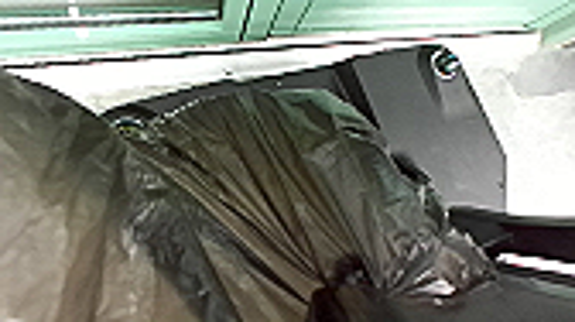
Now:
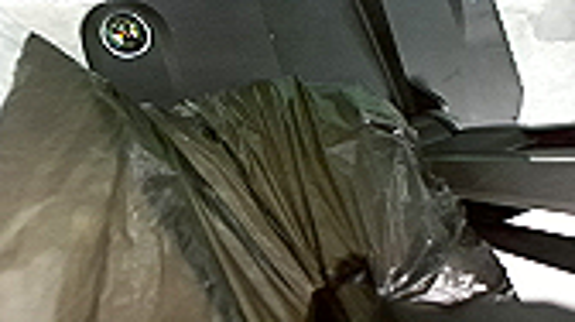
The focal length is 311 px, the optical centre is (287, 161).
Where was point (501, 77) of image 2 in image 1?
[482, 145]
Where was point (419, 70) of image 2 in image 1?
[402, 145]
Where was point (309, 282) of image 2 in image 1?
moved
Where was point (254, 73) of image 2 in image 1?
hidden
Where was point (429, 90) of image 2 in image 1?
[414, 164]
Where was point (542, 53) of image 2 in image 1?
[524, 108]
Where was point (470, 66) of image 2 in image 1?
[451, 138]
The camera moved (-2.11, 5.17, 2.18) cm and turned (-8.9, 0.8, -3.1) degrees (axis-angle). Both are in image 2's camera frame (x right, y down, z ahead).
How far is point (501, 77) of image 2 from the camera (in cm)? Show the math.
Same point in image 1: (482, 145)
Lens distortion: small
With the camera's turn undone = (482, 145) rotated by (8.9, -0.8, 3.1) degrees = (481, 107)
Shift in y = 107 − 77 = 30 px
Pixels from centre = 107 − 161 = -54 px
Depth = (focal length × move down − pixels from centre × move ahead) ÷ shift = (311 × 5.17 − (-54) × 2.18) ÷ 30 = (1607.87 − (-117.72)) ÷ 30 = 1725.59 ÷ 30 = 57.5 cm
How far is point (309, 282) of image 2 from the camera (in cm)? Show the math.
Same point in image 1: it moved, so can't triangulate
Depth ≈ 11.4 cm
